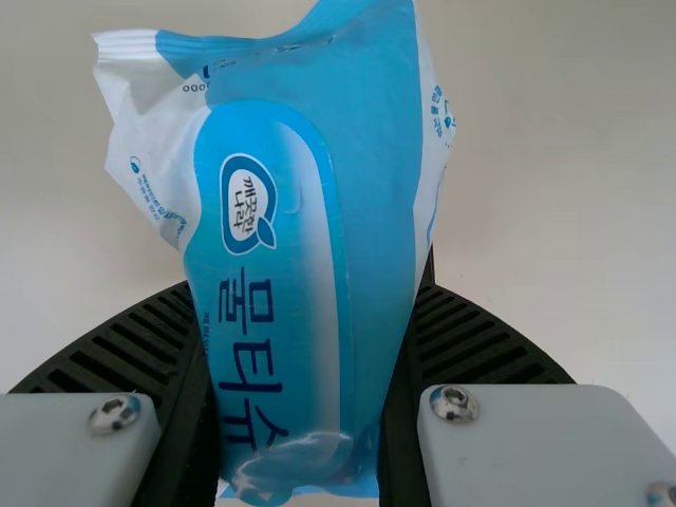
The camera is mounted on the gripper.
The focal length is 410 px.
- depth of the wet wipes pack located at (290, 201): 81 mm
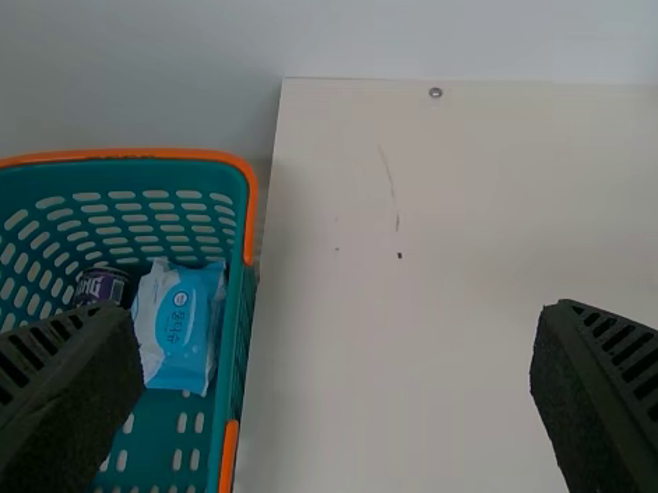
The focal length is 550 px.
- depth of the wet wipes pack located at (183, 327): 582 mm
